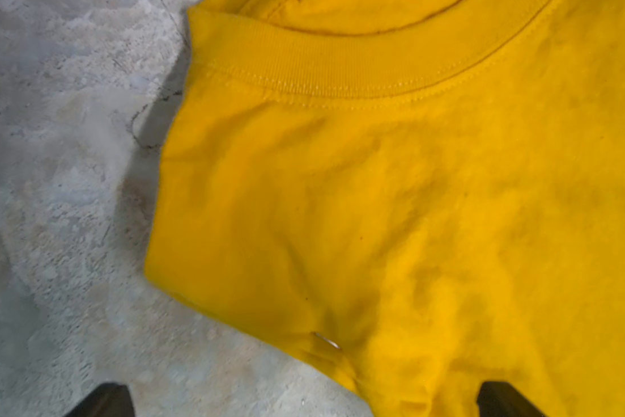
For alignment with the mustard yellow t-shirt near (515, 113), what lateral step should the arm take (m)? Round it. Right 0.08 metres
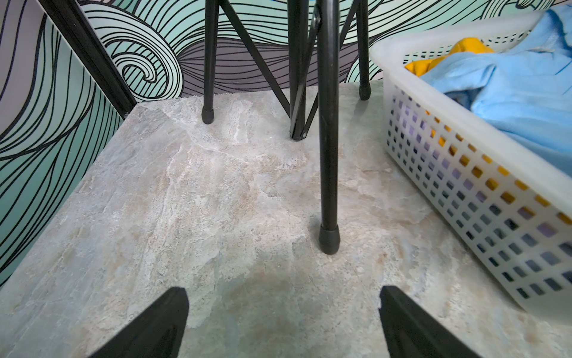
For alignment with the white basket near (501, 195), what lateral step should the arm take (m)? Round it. Right 0.13 metres
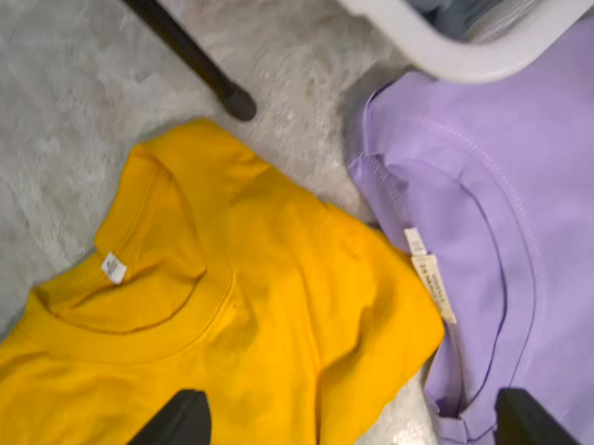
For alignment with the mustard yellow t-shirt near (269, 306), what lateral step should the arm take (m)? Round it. Left 0.05 metres
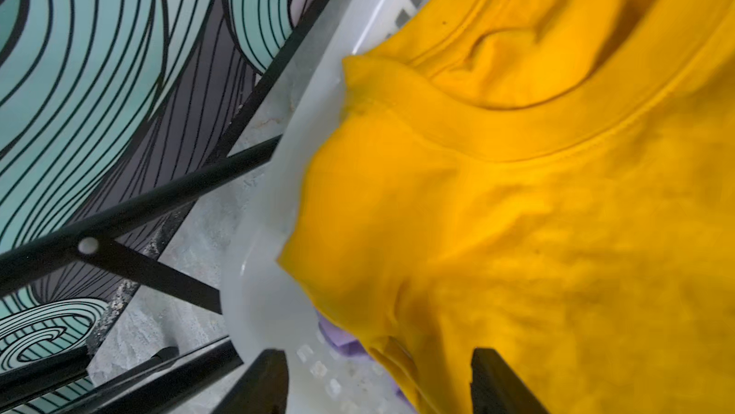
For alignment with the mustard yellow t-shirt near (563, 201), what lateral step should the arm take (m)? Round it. Right 0.08 metres
